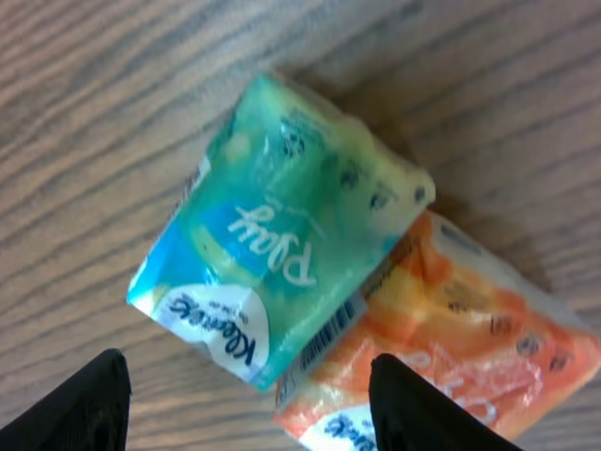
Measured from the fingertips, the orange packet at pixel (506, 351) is 5.7 centimetres away.
